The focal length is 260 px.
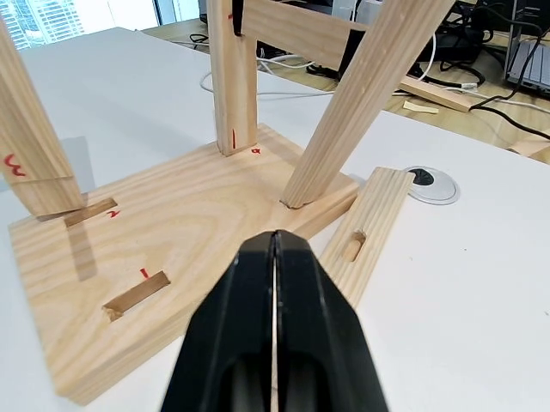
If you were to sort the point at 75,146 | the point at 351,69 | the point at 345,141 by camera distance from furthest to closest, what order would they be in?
the point at 75,146 > the point at 345,141 > the point at 351,69

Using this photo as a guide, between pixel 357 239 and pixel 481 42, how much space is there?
68.0cm

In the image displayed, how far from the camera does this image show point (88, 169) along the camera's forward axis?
266 millimetres

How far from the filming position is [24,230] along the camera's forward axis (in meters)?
0.18

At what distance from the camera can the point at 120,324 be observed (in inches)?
5.64

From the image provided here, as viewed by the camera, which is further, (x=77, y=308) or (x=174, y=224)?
(x=174, y=224)

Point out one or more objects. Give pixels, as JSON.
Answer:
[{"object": "cable grommet", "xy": [427, 182]}]

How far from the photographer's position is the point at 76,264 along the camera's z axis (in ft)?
0.55

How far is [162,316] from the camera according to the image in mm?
147

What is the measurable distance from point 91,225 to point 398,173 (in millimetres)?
263

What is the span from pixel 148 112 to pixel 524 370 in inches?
17.20

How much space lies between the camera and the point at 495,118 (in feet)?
1.23

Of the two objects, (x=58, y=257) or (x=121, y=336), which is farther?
(x=58, y=257)

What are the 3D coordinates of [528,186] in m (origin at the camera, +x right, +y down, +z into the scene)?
(0.258, -0.035, 0.264)

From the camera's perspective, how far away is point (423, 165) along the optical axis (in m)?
0.28

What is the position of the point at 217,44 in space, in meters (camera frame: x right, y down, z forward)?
(-0.041, -0.129, 0.190)

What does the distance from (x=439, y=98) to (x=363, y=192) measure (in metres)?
0.29

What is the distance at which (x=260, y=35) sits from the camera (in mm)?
175
